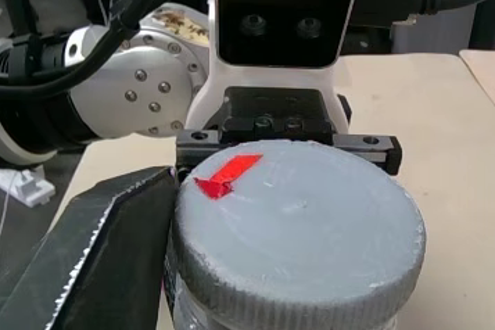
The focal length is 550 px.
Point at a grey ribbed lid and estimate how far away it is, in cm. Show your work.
Location: (308, 255)
Endpoints: (178, 241), (424, 241)
Apparent span = 424 - 178 = 246 px
True span ≈ 4.3 cm
Depth = focal length × true span / apparent span = 550 × 4.3 / 246 = 9.6 cm
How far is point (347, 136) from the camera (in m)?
0.184
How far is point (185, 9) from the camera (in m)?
0.257
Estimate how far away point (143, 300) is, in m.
0.077
